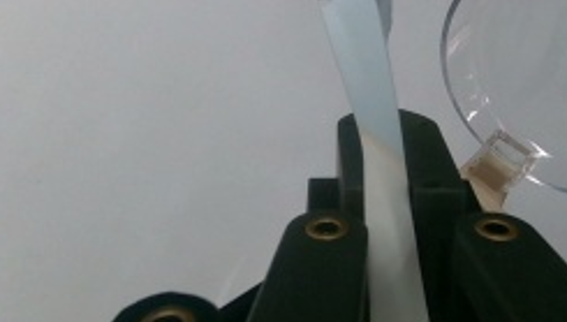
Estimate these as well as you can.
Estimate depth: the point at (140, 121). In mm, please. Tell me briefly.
Close to 298 millimeters.

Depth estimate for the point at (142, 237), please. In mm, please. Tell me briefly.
270 millimeters.

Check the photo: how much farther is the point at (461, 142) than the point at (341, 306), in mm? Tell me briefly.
About 224 millimeters further away.

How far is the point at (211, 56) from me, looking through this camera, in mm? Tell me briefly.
315 millimeters from the camera.

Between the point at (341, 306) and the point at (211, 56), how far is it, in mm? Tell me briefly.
~271 millimeters

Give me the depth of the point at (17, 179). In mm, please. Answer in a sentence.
It's about 286 millimeters away.

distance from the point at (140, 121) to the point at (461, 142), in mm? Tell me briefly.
roughly 186 millimeters

